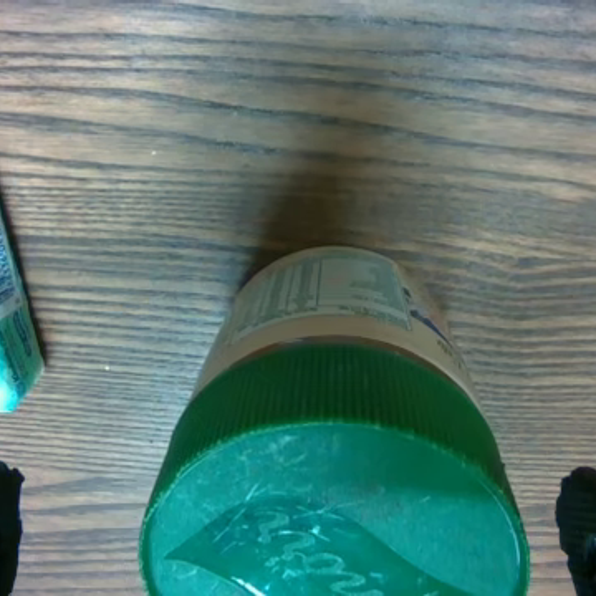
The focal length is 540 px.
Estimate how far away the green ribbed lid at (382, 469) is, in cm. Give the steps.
Real span ≈ 5.3 cm
Opposite edges: (161, 469), (502, 469)
Span in the image = 502 - 161 = 341 px
Depth = focal length · real span / span in the image = 540 · 5.3 / 341 = 8.4 cm
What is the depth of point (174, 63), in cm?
13.8
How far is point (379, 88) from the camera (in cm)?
13.8
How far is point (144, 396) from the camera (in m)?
0.18
